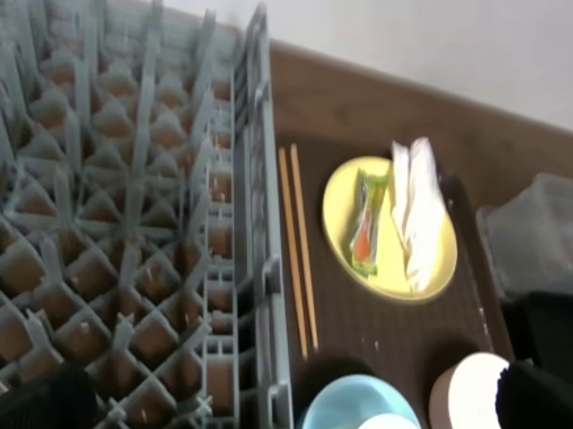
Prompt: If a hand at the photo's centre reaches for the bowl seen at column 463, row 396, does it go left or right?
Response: right

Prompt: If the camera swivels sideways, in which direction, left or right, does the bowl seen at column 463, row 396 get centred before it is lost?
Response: right

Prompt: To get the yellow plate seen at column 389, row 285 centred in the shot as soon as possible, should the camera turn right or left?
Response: right

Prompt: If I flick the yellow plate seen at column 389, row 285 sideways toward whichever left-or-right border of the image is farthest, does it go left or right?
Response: left

